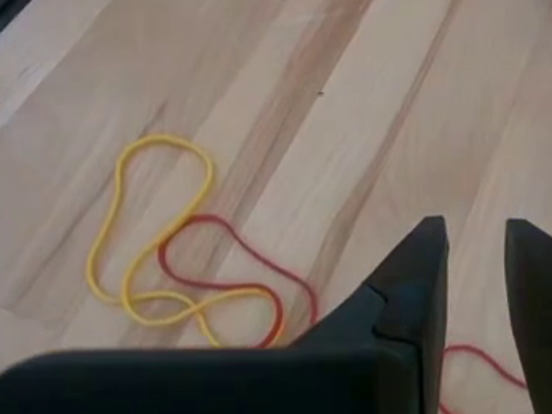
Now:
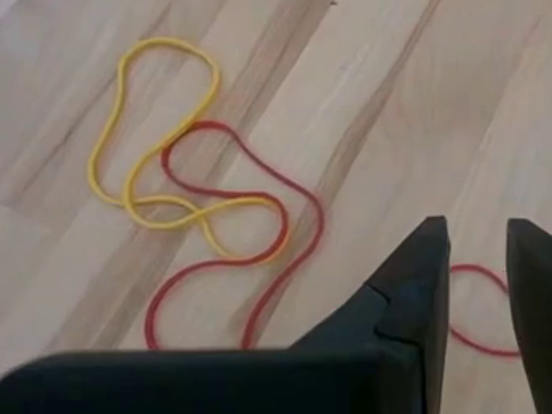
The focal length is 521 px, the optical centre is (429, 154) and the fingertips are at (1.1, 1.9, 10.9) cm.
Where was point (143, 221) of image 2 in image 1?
[141, 318]
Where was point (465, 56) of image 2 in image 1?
[447, 137]
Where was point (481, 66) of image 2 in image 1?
[463, 146]
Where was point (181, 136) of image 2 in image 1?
[177, 230]
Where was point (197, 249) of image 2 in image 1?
[195, 342]
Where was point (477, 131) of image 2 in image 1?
[464, 208]
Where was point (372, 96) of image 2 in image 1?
[360, 181]
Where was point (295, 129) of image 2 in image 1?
[287, 218]
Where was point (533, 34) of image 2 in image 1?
[511, 113]
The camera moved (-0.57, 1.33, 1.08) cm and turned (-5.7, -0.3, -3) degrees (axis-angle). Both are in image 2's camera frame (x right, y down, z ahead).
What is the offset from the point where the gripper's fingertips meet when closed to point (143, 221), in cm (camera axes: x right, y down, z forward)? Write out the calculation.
Same point in image 1: (141, 318)
Lens distortion: small
Without the rotation = (141, 318) rotated by (5.7, 0.3, 3) degrees = (145, 248)
Parallax in y = 248 - 221 = 27 px
Pixels from centre = 248 - 154 = 94 px
Depth = (focal length * move down - pixels from centre * move ahead) / parallax = (521 * 1.33 - 94 * 1.08) / 27 = (692.93 - 101.52) / 27 = 591.41 / 27 = 21.9 cm
Right of the camera = (x - centre x) * depth / focal length = (143 - 429) * 21.9 / 521 = -12.0 cm
Down from the camera = (y - centre y) * depth / focal length = (221 - 154) * 21.9 / 521 = 2.8 cm
From the fingertips = (right, down, depth) - fingertips = (-12.0, 2.8, 21.9) - (1.1, 1.9, 10.9) = (-13.1, 0.9, 11.0) cm
Between the fingers? no
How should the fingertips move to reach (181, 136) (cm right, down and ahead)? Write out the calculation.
Same point in image 1: (177, 230)
Lens distortion: small
Without the rotation = (177, 230) rotated by (5.7, 0.3, 3) degrees = (180, 165)
Parallax in y = 165 - 136 = 29 px
Pixels from centre = 165 - 154 = 11 px
Depth = (focal length * move down - pixels from centre * move ahead) / parallax = (521 * 1.33 - 11 * 1.08) / 29 = (692.93 - 11.88) / 29 = 681.05 / 29 = 23.5 cm
Right of the camera = (x - centre x) * depth / focal length = (181 - 429) * 23.5 / 521 = -11.2 cm
Down from the camera = (y - centre y) * depth / focal length = (136 - 154) * 23.5 / 521 = -0.8 cm
From the fingertips = (right, down, depth) - fingertips = (-11.2, -0.8, 23.5) - (1.1, 1.9, 10.9) = (-12.3, -2.7, 12.6) cm
Between the fingers? no
